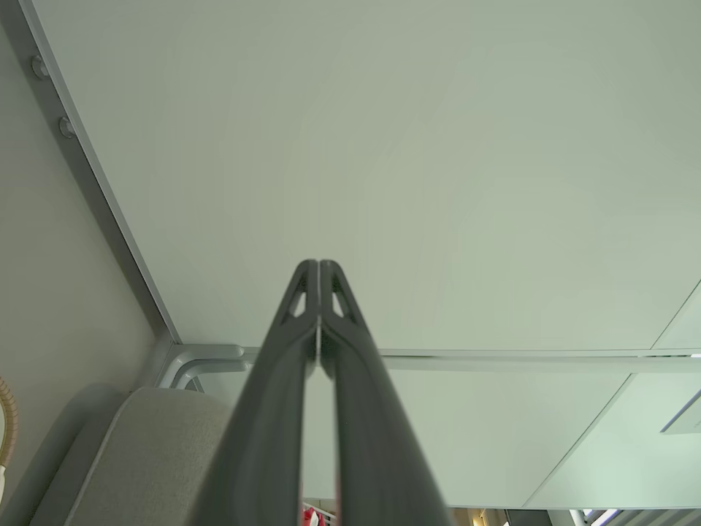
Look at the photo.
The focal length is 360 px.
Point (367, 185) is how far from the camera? Roughly 59.5 cm.
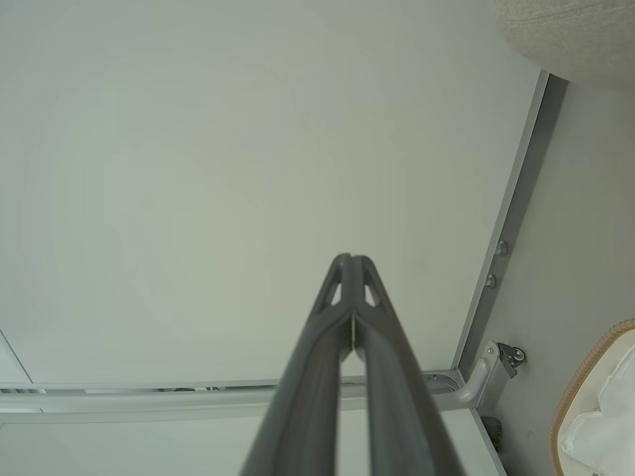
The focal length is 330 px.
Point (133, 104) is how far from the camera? Roughly 57.3 cm.
